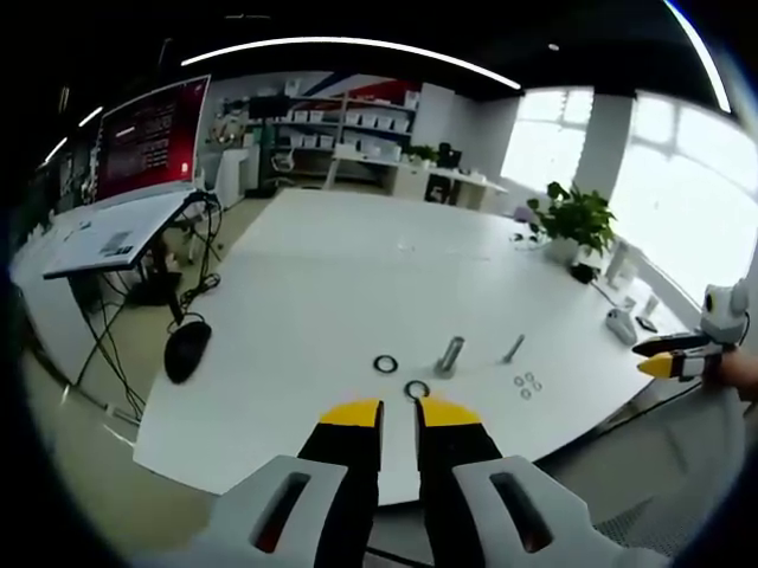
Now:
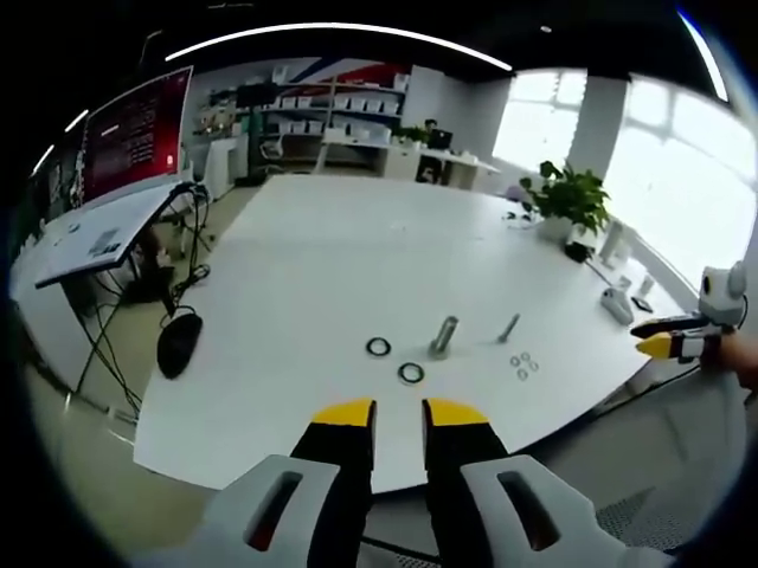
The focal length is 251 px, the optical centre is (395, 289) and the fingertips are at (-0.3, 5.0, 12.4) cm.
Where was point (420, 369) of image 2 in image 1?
[426, 387]
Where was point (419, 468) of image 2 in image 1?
[414, 470]
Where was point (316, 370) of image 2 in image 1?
[323, 383]
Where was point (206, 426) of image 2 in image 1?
[212, 430]
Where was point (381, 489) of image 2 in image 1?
[384, 502]
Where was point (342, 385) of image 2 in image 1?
[349, 395]
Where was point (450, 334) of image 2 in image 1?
[456, 353]
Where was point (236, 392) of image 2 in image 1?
[242, 399]
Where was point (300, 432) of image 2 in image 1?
[307, 434]
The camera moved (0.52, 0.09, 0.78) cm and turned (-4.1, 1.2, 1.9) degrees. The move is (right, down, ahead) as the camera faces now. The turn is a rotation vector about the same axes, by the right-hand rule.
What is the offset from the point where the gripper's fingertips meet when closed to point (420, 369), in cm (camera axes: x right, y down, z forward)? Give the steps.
Match in image 1: (426, 387)
Lens distortion: small
With the camera's turn undone = (426, 387) rotated by (4.1, -1.2, -1.9) degrees = (423, 366)
Shift in x = 423 − 420 = 3 px, too small to triangulate
Depth by eye ≈ 33.5 cm
Right of the camera ≈ 3.4 cm
Down from the camera ≈ 11.2 cm
Offset = (right, down, depth) − fingertips = (3.4, 11.2, 33.5) − (-0.3, 5.0, 12.4) = (3.7, 6.2, 21.1) cm
If I closed now, would that point be between the fingertips? no
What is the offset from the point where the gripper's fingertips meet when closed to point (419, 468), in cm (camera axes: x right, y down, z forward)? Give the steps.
Match in image 1: (414, 470)
Lens distortion: too large to triangulate
Depth by eye ≈ 22.5 cm
Right of the camera ≈ 2.6 cm
Down from the camera ≈ 19.7 cm
Offset = (right, down, depth) − fingertips = (2.6, 19.7, 22.5) − (-0.3, 5.0, 12.4) = (2.9, 14.7, 10.1) cm
If I closed now, would that point be between the fingertips? no
